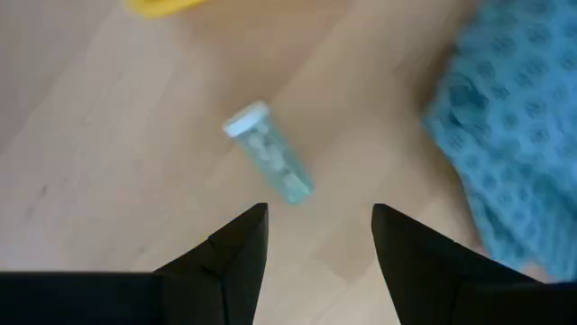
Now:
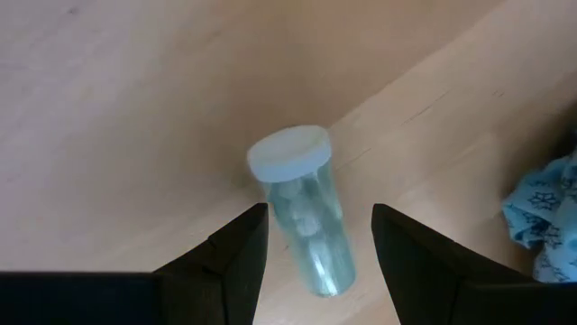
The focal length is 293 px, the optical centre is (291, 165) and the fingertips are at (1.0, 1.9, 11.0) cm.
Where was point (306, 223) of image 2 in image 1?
[274, 162]
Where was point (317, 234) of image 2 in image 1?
[283, 168]
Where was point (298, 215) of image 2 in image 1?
[268, 157]
